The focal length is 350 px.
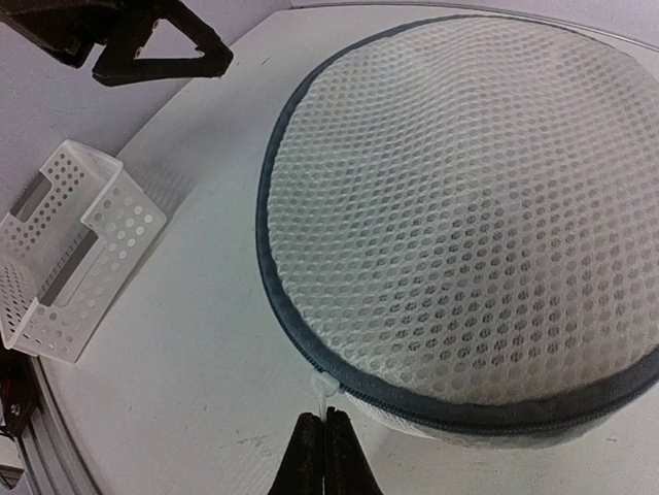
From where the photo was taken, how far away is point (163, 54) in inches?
19.71

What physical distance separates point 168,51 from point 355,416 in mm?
608

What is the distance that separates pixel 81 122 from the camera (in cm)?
44.3

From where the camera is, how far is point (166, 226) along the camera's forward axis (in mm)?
347

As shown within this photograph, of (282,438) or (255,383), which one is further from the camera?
(255,383)

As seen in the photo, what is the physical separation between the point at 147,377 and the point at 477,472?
0.252 metres

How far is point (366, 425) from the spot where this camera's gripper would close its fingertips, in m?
0.112

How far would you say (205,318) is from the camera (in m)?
0.268

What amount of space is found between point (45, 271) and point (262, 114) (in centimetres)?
38.0

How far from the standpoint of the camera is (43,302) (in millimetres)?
236

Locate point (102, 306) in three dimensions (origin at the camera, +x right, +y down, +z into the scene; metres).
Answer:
(-0.220, 0.058, 0.304)

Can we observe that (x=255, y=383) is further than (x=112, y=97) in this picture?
No

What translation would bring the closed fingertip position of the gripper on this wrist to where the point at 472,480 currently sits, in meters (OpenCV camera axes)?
(0.081, 0.074, 0.058)

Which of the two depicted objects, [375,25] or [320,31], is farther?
[320,31]

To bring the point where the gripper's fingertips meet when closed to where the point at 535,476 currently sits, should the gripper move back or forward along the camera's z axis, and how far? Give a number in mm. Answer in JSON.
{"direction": "forward", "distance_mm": 45}

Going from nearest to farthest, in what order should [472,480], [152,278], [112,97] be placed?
[472,480] < [152,278] < [112,97]

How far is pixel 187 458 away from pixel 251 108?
1.258ft

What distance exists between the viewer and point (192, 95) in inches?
20.11

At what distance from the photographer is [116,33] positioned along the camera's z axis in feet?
0.491

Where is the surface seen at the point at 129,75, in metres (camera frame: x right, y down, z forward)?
(-0.104, -0.093, 0.155)

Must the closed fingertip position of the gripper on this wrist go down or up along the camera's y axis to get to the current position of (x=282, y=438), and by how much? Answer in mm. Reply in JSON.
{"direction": "down", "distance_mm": 68}

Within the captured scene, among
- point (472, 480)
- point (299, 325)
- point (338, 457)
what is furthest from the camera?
point (472, 480)

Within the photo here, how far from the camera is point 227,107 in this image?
1.442ft

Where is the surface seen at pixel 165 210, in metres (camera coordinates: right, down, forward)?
(-0.173, -0.041, 0.362)

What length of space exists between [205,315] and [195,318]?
11 mm

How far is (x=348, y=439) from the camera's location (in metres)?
0.076

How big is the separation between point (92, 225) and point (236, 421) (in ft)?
0.664
